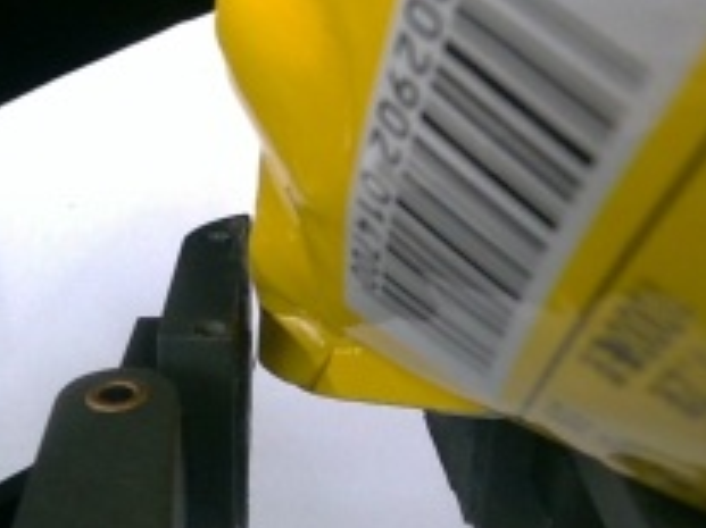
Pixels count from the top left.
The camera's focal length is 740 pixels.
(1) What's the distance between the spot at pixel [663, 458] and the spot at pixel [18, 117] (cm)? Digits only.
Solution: 39
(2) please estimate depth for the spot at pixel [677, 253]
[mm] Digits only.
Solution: 48
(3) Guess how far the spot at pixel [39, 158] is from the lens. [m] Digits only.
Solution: 0.36
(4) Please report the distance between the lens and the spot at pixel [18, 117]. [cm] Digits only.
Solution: 38
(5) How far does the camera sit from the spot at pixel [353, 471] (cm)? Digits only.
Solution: 23
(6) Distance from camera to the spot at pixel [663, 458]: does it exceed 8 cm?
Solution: no
